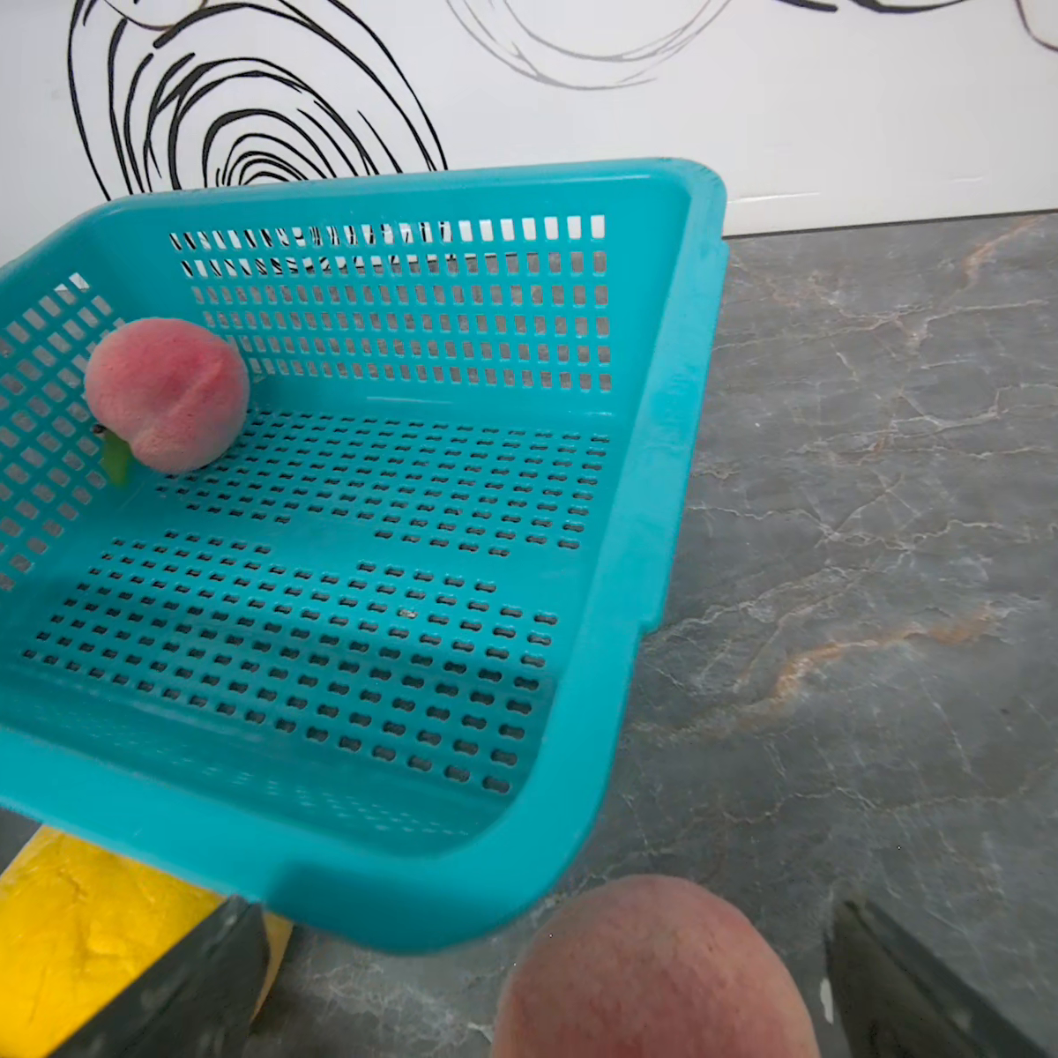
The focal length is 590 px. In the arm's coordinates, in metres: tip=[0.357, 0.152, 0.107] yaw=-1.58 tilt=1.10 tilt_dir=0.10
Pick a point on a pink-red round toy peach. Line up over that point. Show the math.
Pink-red round toy peach: at (163, 376)
Spot straight below the gripper: (580, 869)
Offset right in the picture ≈ -0.218 m
Offset up in the picture ≈ 0.216 m
Picture right, in the arm's axes = (cos(yaw), sin(yaw)) = (cos(-1.58), sin(-1.58)) = (-0.009, -1.000)
Picture up, in the arm's axes = (-sin(yaw), cos(yaw)) = (1.000, -0.009)
Move = offset right × picture right + offset up × picture up = -0.218 × (-0.009, -1.000) + 0.216 × (1.000, -0.009) = (0.218, 0.216) m
Goal = tip + move = (0.357, 0.152) + (0.218, 0.216) = (0.575, 0.368) m
Distance to move = √(0.218² + 0.216²) = 0.307 m
Lined up before moving (within 0.02 m)? 0.307 ≥ 0.02, so no
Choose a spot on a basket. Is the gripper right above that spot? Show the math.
Basket: at (280, 666)
Spot straight below the gripper: (580, 869)
Offset right in the picture ≈ -0.146 m
Offset up in the picture ≈ 0.088 m
Picture right, in the arm's axes = (cos(yaw), sin(yaw)) = (cos(-1.58), sin(-1.58)) = (-0.009, -1.000)
Picture up, in the arm's axes = (-sin(yaw), cos(yaw)) = (1.000, -0.009)
Move = offset right × picture right + offset up × picture up = -0.146 × (-0.009, -1.000) + 0.088 × (1.000, -0.009) = (0.089, 0.145) m
Goal = tip + move = (0.357, 0.152) + (0.089, 0.145) = (0.446, 0.297) m
Distance to move = √(0.089² + 0.145²) = 0.170 m
Lined up (within 0.02 m)? 0.170 ≥ 0.02, so no
